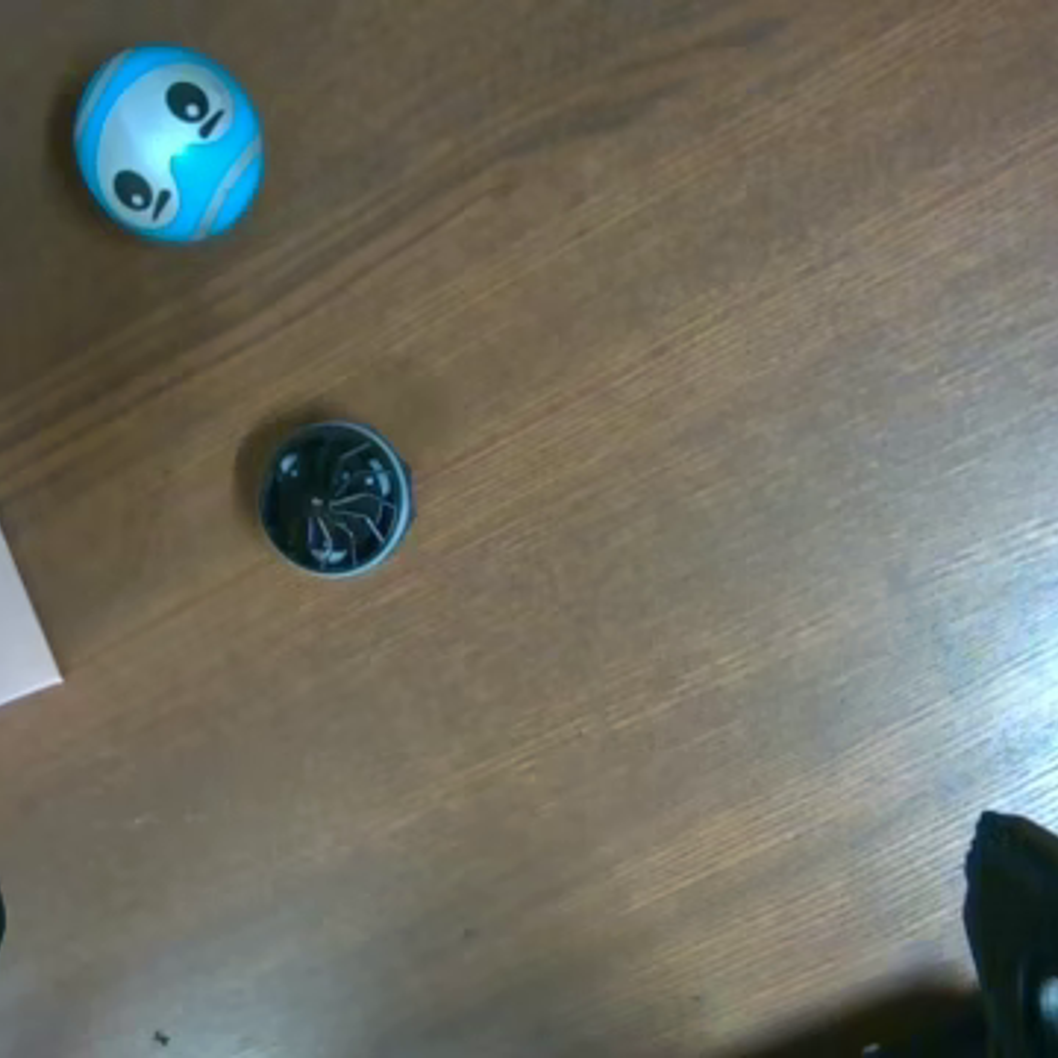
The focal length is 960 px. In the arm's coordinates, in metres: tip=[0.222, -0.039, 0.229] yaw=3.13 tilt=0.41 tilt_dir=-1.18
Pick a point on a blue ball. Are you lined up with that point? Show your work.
Blue ball: pixel (166, 130)
Going straight down, the gripper lands at: (574, 588)
Error right in the image ≈ -0.121 m
Error up in the image ≈ 0.144 m
Image right, in the arm's axes = (cos(yaw), sin(yaw)) = (cos(3.13), sin(3.13)) = (-1.000, 0.012)
Image up, in the arm's axes = (-sin(yaw), cos(yaw)) = (-0.012, -1.000)
Move = error right × image right + error up × image up = -0.121 × (-1.000, 0.012) + 0.144 × (-0.012, -1.000) = (0.119, -0.145) m
Goal = tip + move = (0.222, -0.039) + (0.119, -0.145) = (0.341, -0.184) m
Distance to move = √(0.119² + (-0.145)²) = 0.188 m
Lined up (within 0.02 m)? 0.188 ≥ 0.02, so no
